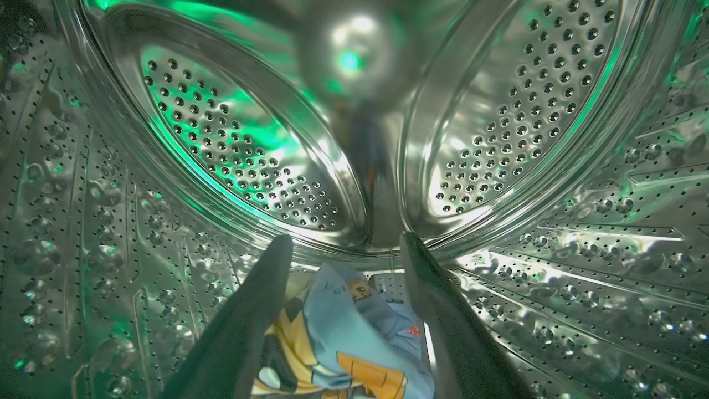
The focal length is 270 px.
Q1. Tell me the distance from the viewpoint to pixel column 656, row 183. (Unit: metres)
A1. 0.181

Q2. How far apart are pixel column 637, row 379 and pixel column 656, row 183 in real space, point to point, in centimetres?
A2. 13.2

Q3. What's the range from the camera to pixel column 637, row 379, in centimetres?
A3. 15.7

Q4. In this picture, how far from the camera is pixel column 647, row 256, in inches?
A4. 7.1

